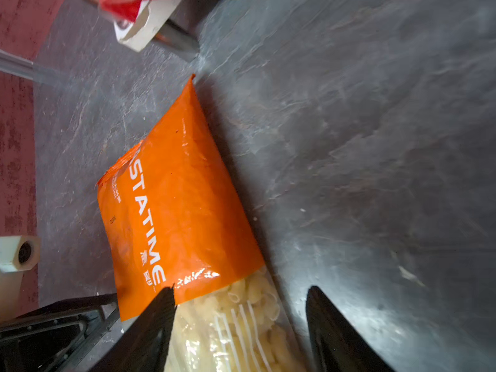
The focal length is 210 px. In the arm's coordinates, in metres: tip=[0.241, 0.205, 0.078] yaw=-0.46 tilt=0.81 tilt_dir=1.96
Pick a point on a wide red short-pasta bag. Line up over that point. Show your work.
Wide red short-pasta bag: pixel (181, 239)
Going straight down, the gripper lands at: (293, 259)
Offset right in the picture ≈ -0.062 m
Offset up in the picture ≈ 0.014 m
Picture right, in the arm's axes = (cos(yaw), sin(yaw)) = (cos(-0.46), sin(-0.46)) = (0.896, -0.444)
Picture up, in the arm's axes = (-sin(yaw), cos(yaw)) = (0.444, 0.896)
Move = offset right * picture right + offset up * picture up = -0.062 * (0.896, -0.444) + 0.014 * (0.444, 0.896) = (-0.049, 0.040) m
Goal = tip + move = (0.241, 0.205) + (-0.049, 0.040) = (0.192, 0.245) m
Length of the move = sqrt((-0.049)^2 + 0.040^2) = 0.063 m
Lined up before moving (within 0.02 m)? 0.063 >= 0.02, so no
